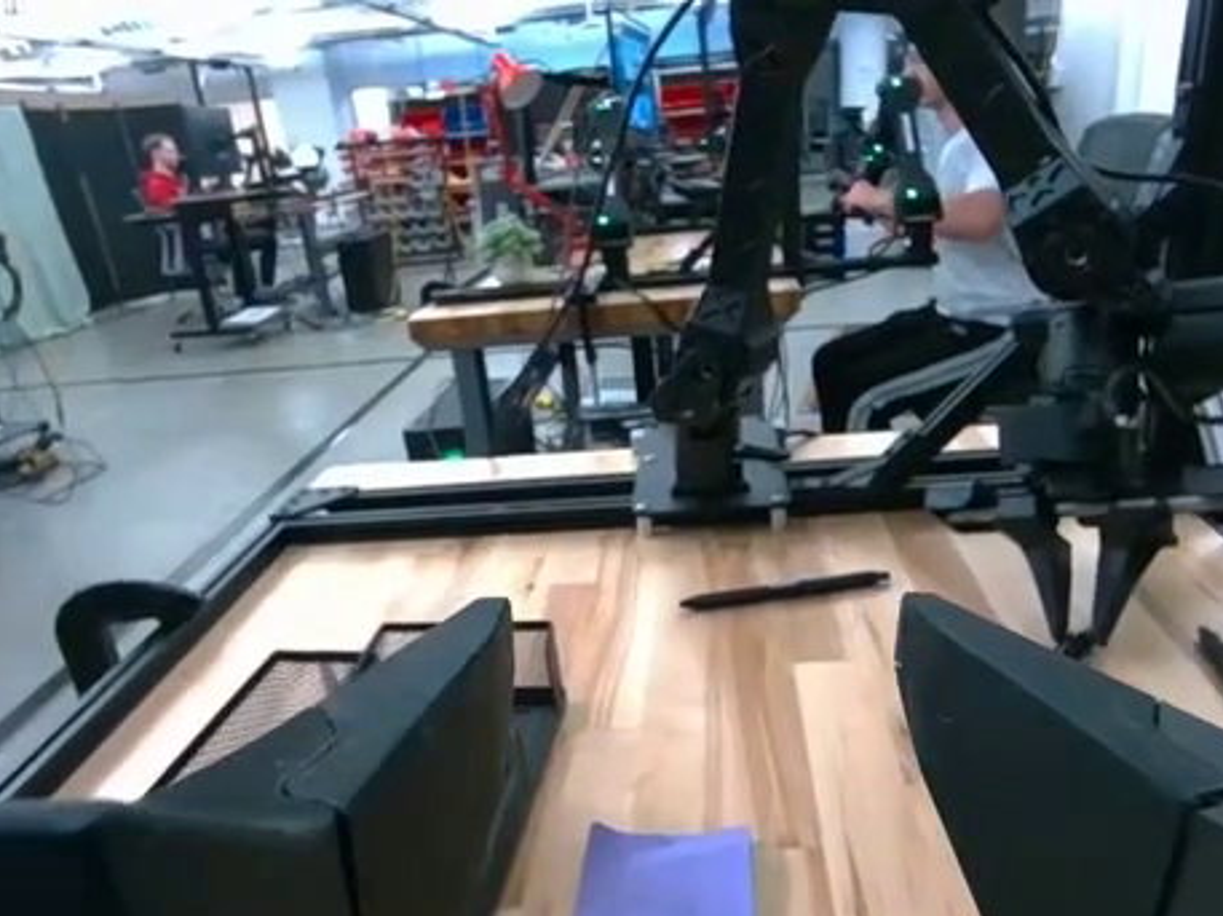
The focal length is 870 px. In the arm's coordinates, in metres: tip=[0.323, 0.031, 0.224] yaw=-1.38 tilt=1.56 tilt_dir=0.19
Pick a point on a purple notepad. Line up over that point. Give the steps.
Purple notepad: at (670, 882)
Going straight down, the gripper lands: below the image
Offset right in the image ≈ -0.022 m
Offset up in the image ≈ 0.201 m
Image right, in the arm's axes = (cos(yaw), sin(yaw)) = (cos(-1.38), sin(-1.38)) = (0.190, -0.982)
Image up, in the arm's axes = (-sin(yaw), cos(yaw)) = (0.982, 0.190)
Move = offset right * image right + offset up * image up = -0.022 * (0.190, -0.982) + 0.201 * (0.982, 0.190) = (0.193, 0.060) m
Goal = tip + move = (0.323, 0.031) + (0.193, 0.060) = (0.516, 0.091) m
Distance to move = sqrt(0.193^2 + 0.060^2) = 0.202 m
Lined up already (within 0.02 m)? 0.202 >= 0.02, so no
